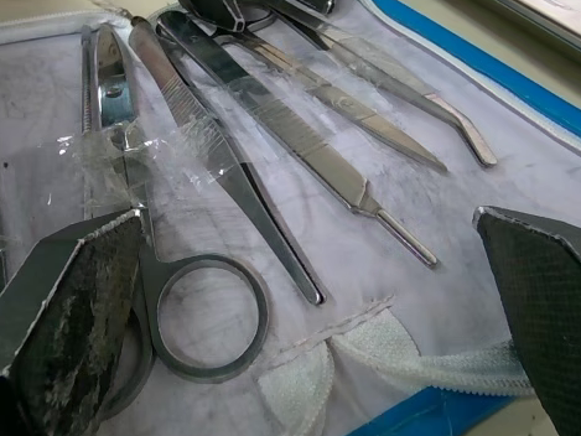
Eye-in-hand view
### Find the real distance, not the image one, between the surface at (561, 435) and the surface at (237, 221). Measure in millimetres. Roughly is fine.
About 73 millimeters.

### Could you work out the distance between the surface at (31, 25) and the surface at (572, 136) (millimetres)? Roughly is fine.
About 177 millimeters.

### hey which is further back, the surface at (31, 25) or the surface at (563, 244)
The surface at (31, 25).

### The surface at (458, 382) and the surface at (572, 136): which of them is farther from the lens?
The surface at (572, 136).

